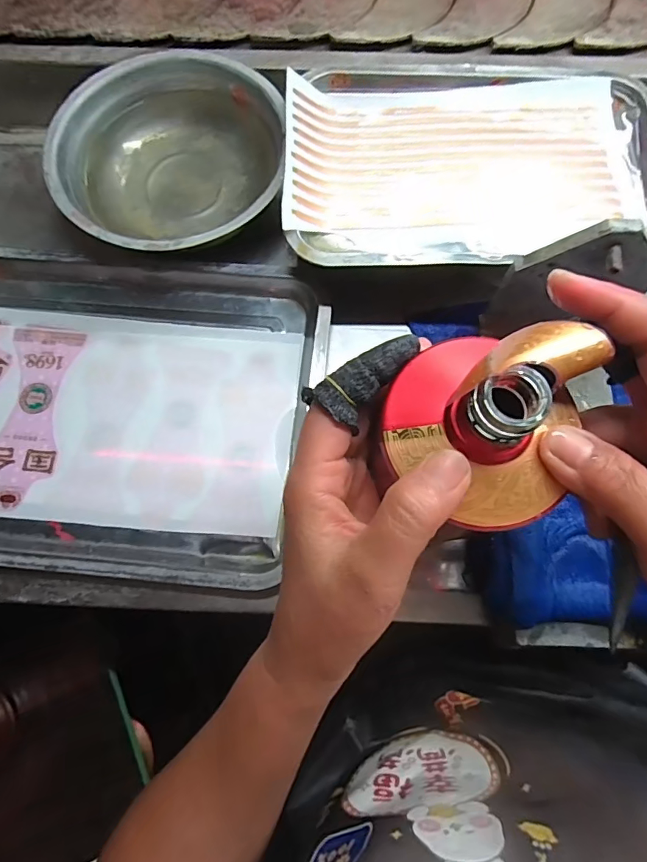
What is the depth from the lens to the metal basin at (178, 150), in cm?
40.3
